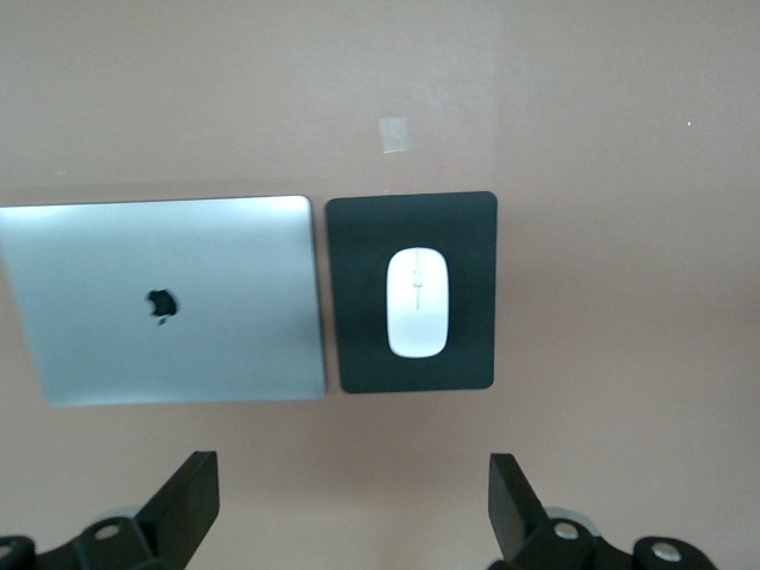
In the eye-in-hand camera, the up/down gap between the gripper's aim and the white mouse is 54 mm up.
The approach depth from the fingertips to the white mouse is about 287 mm.
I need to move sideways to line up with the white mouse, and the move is 43 mm right.
